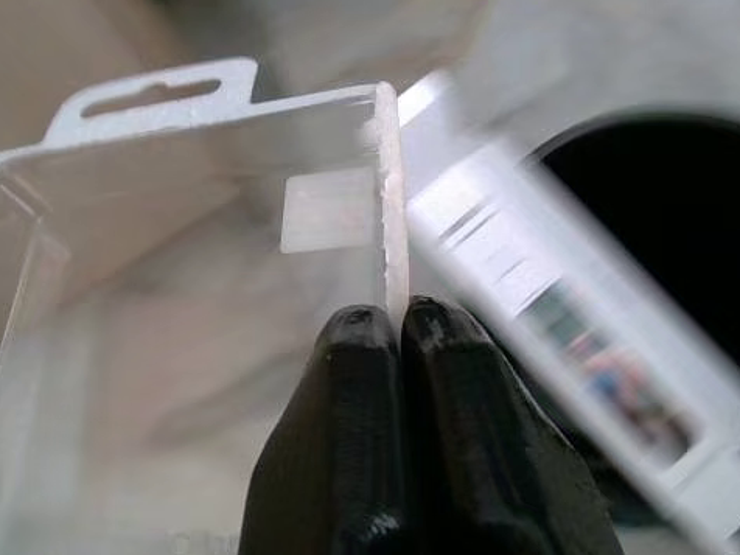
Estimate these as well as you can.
Q1. How big is the depth gap between the spot at pixel (597, 22) and the spot at pixel (548, 160)? I need it in centimetres. Roughly is fine. Digits only.
A1. 34

Q2. Estimate how far from the lens the spot at pixel (599, 397) is. I need it in centimetres. Roughly is fine. Digits only.
A2. 41

Q3. The spot at pixel (335, 260) to the spot at pixel (13, 366), how far? I need it in centimetres. Roughly is fine. Digits only.
A3. 8

Q4. Estimate the distance from the camera to the spot at pixel (335, 260). I need it in centimetres. Roughly is fine. Digits only.
A4. 13

Q5. Next: the spot at pixel (13, 366) or the spot at pixel (633, 484), which is closer to the camera?
A5. spot at pixel (13, 366)

Q6. Please report the distance between the lens and the spot at pixel (120, 171). I need it in centimetres. Roughly is fine. Digits only.
A6. 14

Q7. dist the spot at pixel (599, 397) to the spot at pixel (597, 22)? I need it in centimetres. Roughly is fine. Digits only.
A7. 61

Q8. Please compute the straight-line distance between the spot at pixel (548, 160) and the spot at pixel (120, 171). I need it in centimetres. Roughly is fine. Digits only.
A8. 41

